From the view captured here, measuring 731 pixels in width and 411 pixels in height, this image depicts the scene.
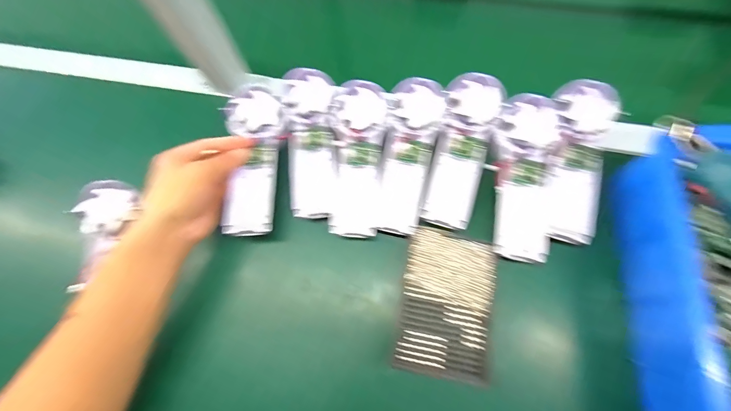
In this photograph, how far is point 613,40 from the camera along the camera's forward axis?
32.59 inches

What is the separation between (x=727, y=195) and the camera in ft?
0.80

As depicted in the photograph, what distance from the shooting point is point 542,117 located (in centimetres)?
33.8

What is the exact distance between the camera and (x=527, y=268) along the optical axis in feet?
1.40

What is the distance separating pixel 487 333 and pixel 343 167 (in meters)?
0.23

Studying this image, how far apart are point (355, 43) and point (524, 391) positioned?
975mm

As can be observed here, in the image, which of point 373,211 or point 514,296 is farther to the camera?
point 514,296

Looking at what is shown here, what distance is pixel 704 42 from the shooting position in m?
0.68

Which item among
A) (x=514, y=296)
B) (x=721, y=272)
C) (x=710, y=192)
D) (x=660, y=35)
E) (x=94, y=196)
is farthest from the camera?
(x=660, y=35)

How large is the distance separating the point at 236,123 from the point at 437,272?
11.04 inches

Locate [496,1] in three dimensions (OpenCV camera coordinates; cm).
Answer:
(38.7, -60.3, 92.6)

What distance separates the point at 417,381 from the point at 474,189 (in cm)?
32.1

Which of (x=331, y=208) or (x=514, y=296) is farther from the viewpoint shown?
(x=514, y=296)

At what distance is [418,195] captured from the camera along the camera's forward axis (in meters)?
0.34

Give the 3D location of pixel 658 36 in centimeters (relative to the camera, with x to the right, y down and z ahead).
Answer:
(70.3, -40.6, 75.1)

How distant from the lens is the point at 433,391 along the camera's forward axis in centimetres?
46.7

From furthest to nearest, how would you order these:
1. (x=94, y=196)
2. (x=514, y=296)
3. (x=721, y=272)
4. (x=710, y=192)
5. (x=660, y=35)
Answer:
(x=660, y=35)
(x=514, y=296)
(x=94, y=196)
(x=721, y=272)
(x=710, y=192)

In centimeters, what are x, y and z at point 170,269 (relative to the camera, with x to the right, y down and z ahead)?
(-18.2, 6.0, 29.2)

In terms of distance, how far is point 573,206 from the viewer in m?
0.32

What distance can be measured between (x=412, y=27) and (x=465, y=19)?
0.16 metres

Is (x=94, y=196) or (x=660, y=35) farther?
(x=660, y=35)

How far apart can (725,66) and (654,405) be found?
0.79 m

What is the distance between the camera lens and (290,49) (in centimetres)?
89.1
